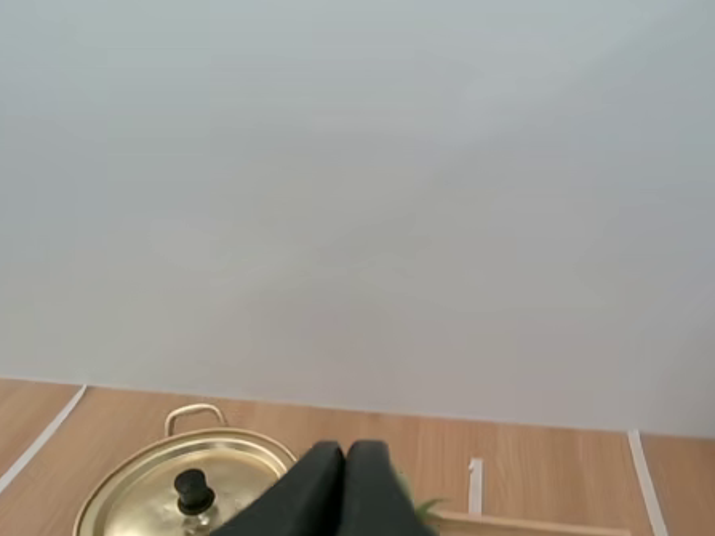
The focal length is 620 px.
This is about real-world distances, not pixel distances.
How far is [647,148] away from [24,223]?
0.590m

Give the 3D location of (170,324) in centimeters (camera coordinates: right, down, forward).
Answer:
(-19.6, 6.0, 67.4)

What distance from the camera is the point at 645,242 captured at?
53.2cm

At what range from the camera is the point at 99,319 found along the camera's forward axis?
690 mm

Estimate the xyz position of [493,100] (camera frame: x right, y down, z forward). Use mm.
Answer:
(112, -137, 505)

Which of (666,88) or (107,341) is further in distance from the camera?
(107,341)

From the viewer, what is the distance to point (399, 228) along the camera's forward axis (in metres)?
0.572

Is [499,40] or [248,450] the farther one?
[248,450]

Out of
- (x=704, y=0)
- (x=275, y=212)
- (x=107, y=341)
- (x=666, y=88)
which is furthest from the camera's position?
(x=107, y=341)

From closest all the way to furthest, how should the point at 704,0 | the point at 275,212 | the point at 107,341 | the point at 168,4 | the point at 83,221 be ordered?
the point at 704,0 → the point at 168,4 → the point at 275,212 → the point at 83,221 → the point at 107,341

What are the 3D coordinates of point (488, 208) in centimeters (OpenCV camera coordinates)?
(11.7, -5.2, 54.7)

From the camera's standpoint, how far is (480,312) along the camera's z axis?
59.5cm

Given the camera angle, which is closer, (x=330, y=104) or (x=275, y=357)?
(x=330, y=104)

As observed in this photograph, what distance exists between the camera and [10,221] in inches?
25.62

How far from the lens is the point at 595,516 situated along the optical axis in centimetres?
52.7

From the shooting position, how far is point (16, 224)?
0.651 meters

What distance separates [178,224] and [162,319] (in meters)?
0.116

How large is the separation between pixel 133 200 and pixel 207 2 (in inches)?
7.86

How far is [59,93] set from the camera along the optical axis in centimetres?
57.6

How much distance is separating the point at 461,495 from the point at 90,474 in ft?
1.173

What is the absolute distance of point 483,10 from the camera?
0.476m

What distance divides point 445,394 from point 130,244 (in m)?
0.353
